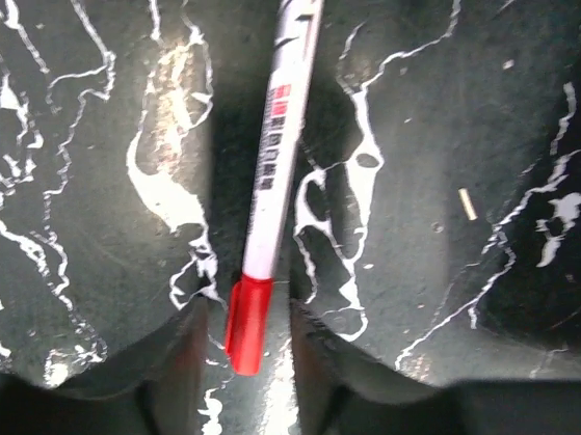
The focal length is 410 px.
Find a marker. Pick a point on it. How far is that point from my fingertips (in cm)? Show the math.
Where the fingertips would meet: pixel (246, 305), depth ≈ 14.9 cm
Marker: pixel (299, 16), depth ≈ 9.9 cm
Forward = object depth - fingertip depth = 9.9 - 14.9 = -5.0 cm
Right of the fingertips ≈ 1.4 cm
Down from the fingertips ≈ -7.7 cm
Straight-line distance = √(forward² + right² + down²) = √((-5.0)² + 1.4² + (-7.7)²) = 9.3 cm
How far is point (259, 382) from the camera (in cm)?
17.1
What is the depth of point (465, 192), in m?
0.126
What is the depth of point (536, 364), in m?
0.158
